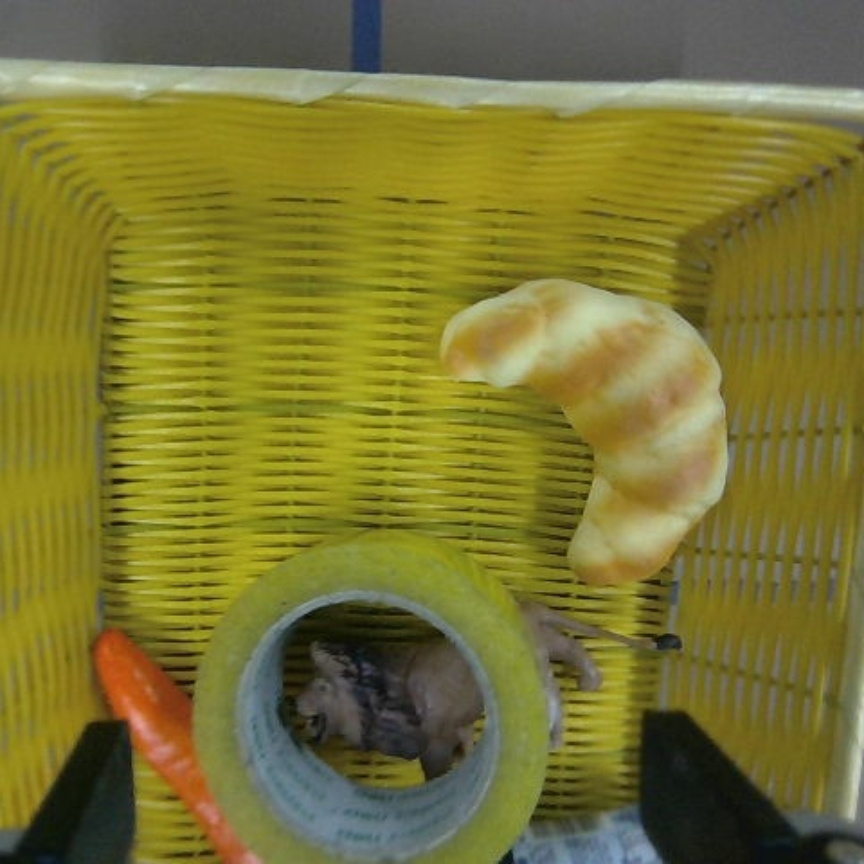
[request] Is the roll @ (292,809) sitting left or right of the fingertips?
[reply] left
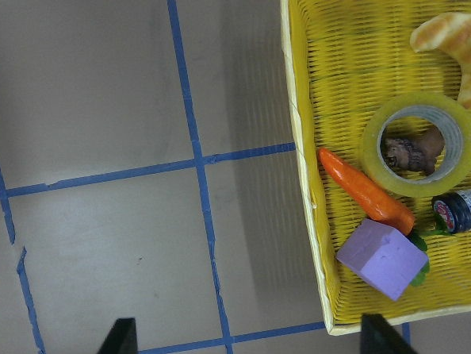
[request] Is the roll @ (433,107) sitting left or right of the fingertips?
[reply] right
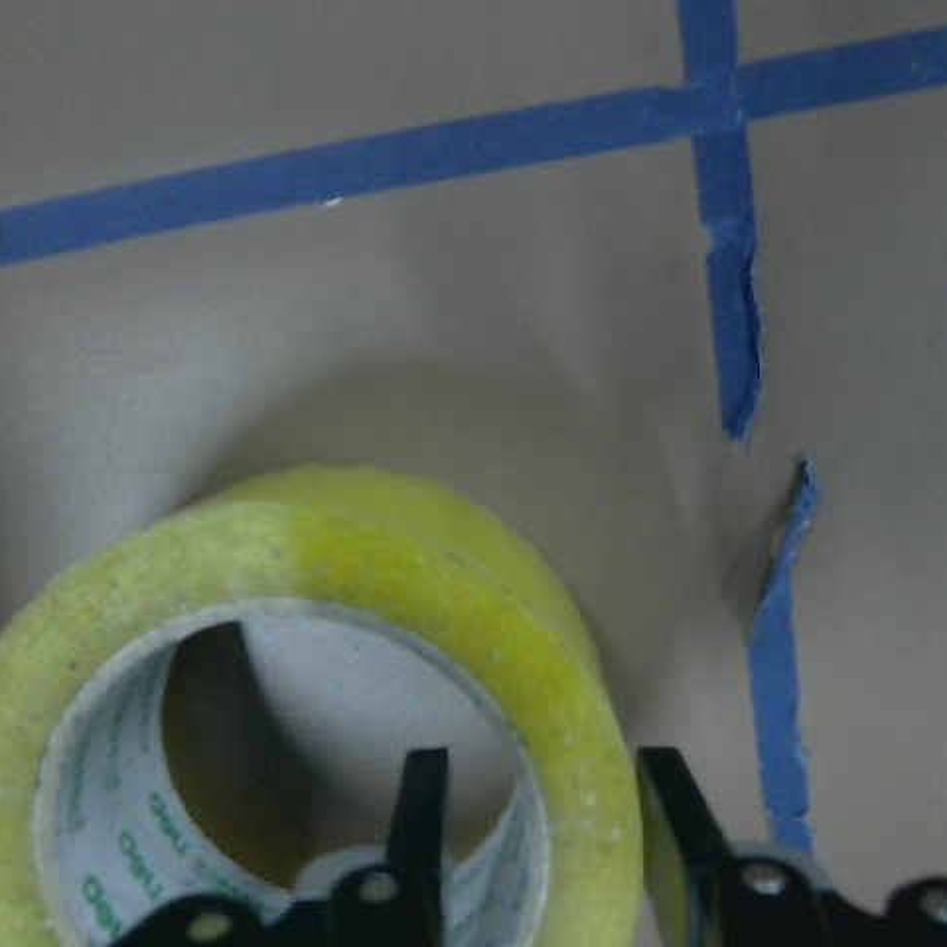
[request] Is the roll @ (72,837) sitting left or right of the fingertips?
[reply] left
